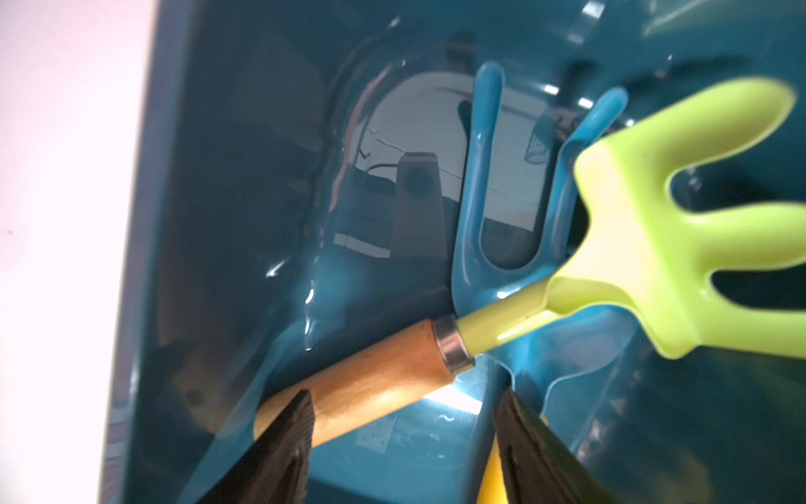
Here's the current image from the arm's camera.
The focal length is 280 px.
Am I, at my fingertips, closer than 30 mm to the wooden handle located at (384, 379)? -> Yes
